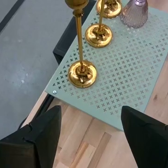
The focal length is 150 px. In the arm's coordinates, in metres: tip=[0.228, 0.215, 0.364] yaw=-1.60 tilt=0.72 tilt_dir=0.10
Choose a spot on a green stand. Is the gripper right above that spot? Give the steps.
Green stand: pixel (132, 65)
Where the gripper would land: (95, 135)
Gap right in the image ≈ 0.092 m
Gap up in the image ≈ 0.147 m
Image right, in the arm's axes = (cos(yaw), sin(yaw)) = (cos(-1.60), sin(-1.60)) = (-0.029, -1.000)
Image up, in the arm's axes = (-sin(yaw), cos(yaw)) = (1.000, -0.029)
Move = gap right * image right + gap up * image up = 0.092 * (-0.029, -1.000) + 0.147 * (1.000, -0.029) = (0.144, -0.096) m
Target = tip + move = (0.228, 0.215) + (0.144, -0.096) = (0.372, 0.119) m
Length of the move = sqrt(0.144^2 + (-0.096)^2) = 0.173 m
Lined up (within 0.02 m)? 0.173 >= 0.02, so no
